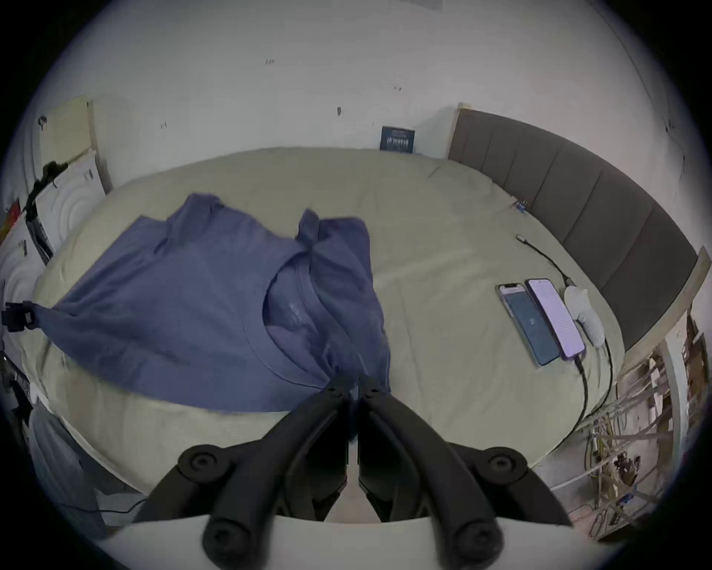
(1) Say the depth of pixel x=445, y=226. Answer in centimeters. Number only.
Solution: 36.9
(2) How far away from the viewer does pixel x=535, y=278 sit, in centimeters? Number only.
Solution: 30.3
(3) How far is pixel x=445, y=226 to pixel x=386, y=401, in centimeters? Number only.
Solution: 36.6
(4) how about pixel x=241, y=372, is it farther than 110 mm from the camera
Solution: Yes
